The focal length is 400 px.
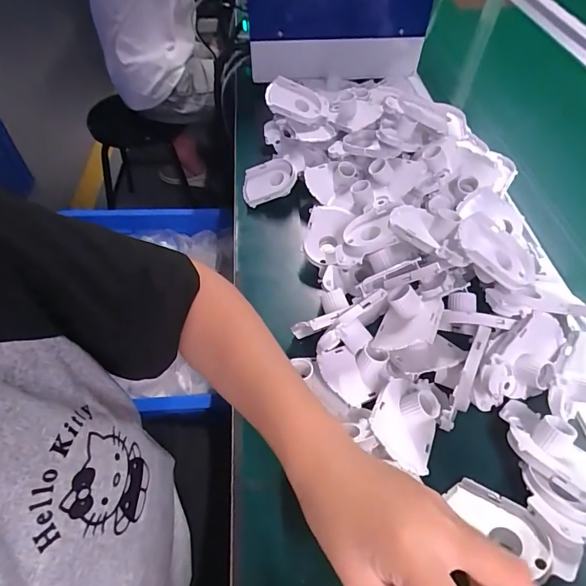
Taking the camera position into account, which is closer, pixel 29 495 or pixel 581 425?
pixel 29 495

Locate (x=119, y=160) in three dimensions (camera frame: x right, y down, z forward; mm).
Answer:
(-624, -476, 1441)

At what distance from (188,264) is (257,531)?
23.7 centimetres

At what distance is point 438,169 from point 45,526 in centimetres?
52.8

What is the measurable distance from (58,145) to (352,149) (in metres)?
1.224

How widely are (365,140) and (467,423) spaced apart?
40.7cm

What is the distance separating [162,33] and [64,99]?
0.503m

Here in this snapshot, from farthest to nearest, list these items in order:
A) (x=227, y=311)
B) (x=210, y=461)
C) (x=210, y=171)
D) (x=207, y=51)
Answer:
1. (x=210, y=171)
2. (x=207, y=51)
3. (x=210, y=461)
4. (x=227, y=311)

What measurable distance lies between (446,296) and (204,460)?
1.208 ft

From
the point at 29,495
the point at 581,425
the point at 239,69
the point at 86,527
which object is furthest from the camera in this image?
the point at 239,69

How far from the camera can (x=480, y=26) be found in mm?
1248

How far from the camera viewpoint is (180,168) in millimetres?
1279

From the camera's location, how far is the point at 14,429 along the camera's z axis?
0.212 m

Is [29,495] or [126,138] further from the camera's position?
[126,138]

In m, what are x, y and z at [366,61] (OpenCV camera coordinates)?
(0.135, -0.422, 0.729)

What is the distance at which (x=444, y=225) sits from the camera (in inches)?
16.10

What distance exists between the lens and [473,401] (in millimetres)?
404

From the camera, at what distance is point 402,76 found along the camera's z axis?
0.780 metres

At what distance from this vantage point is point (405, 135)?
1.875ft

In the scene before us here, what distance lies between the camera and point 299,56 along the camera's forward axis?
2.301 ft

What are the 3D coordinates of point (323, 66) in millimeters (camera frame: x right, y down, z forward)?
(54, -406, 719)

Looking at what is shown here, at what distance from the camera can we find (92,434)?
0.834ft
